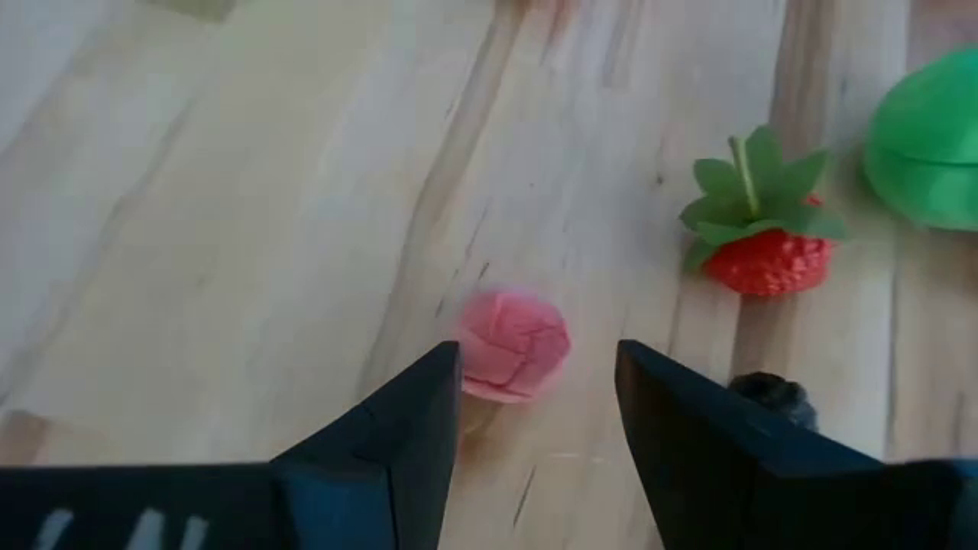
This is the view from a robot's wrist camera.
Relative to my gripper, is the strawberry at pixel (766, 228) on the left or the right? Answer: For the strawberry at pixel (766, 228), it's right.
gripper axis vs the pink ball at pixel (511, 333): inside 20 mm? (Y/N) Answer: Y
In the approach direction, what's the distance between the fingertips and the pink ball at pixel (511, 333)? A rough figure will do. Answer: Approximately 1 cm.
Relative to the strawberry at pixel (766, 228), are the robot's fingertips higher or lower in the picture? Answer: In the picture, the robot's fingertips appear lower than the strawberry at pixel (766, 228).
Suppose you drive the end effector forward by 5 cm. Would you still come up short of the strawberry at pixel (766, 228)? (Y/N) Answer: N
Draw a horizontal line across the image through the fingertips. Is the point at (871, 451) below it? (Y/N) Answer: Y.
